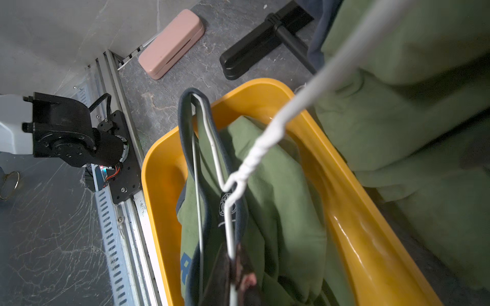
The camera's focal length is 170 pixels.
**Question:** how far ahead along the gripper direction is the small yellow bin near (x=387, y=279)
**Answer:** 5 centimetres

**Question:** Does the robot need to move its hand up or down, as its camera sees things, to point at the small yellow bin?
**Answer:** down

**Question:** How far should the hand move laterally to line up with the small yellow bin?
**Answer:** right: 16 centimetres

